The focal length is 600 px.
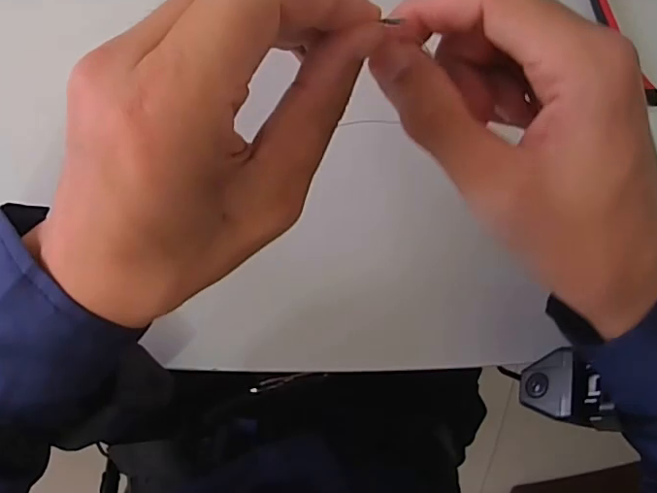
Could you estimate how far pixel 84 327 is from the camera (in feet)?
0.583

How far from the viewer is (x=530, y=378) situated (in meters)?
0.268

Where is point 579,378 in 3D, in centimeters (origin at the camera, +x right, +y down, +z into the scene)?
(11.9, 6.0, 25.3)

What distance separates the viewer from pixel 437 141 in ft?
0.588

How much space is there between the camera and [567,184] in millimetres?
165

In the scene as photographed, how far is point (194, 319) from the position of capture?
281 mm

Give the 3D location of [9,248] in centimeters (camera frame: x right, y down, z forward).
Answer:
(-10.7, 0.2, 18.1)

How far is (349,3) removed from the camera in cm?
14.8

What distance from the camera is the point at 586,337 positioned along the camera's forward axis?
20.8 centimetres

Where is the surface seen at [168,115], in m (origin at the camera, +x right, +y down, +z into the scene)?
(-0.034, -0.029, 0.124)

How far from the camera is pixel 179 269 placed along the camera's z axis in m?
0.164

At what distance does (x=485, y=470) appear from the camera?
1365mm
